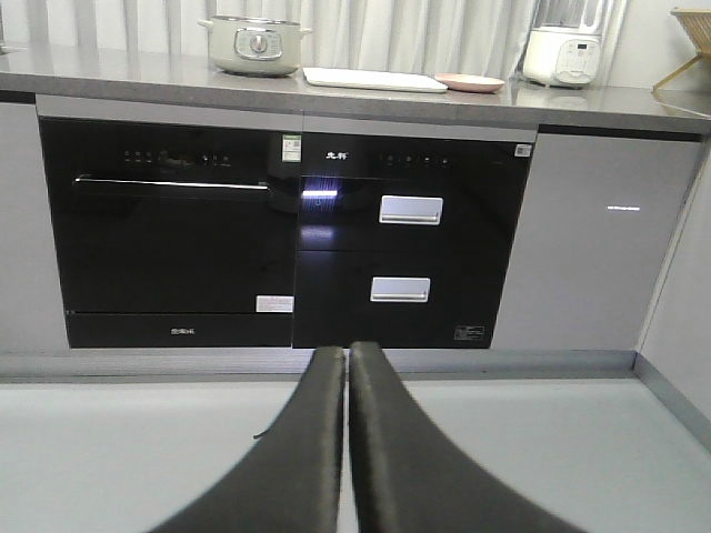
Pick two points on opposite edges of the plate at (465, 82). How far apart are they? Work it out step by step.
Real size: about 17.7 cm
Endpoints: (436, 80), (500, 86)
Apparent size = sqrt((500 - 436)^2 + (86 - 80)^2) = 64 px
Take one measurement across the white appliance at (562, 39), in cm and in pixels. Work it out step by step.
Real size: about 21.9 cm
Endpoints: (530, 34), (600, 46)
Apparent size = sqrt((600 - 530)^2 + (46 - 34)^2) = 71 px
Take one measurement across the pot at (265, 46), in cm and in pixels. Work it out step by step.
Real size: about 24.0 cm
Endpoints: (208, 43), (300, 49)
Apparent size = sqrt((300 - 208)^2 + (49 - 43)^2) = 92 px
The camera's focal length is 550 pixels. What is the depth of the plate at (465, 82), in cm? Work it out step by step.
Depth = focal length * real size / apparent size = 550 * 17.7 / 64 = 152.1 cm
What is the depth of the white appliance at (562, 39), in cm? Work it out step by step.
Depth = focal length * real size / apparent size = 550 * 21.9 / 71 = 169.6 cm
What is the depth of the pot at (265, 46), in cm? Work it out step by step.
Depth = focal length * real size / apparent size = 550 * 24.0 / 92 = 143.5 cm
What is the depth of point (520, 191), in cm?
145.4
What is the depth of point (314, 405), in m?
0.076
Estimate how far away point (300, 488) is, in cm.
6.7
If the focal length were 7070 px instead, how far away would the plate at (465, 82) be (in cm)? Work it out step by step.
Depth = focal length * real size / apparent size = 7070 * 17.7 / 64 = 1955.3 cm
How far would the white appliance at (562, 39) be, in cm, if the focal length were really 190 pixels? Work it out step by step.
Depth = focal length * real size / apparent size = 190 * 21.9 / 71 = 58.6 cm
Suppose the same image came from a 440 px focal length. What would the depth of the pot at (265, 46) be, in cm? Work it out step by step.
Depth = focal length * real size / apparent size = 440 * 24.0 / 92 = 114.8 cm
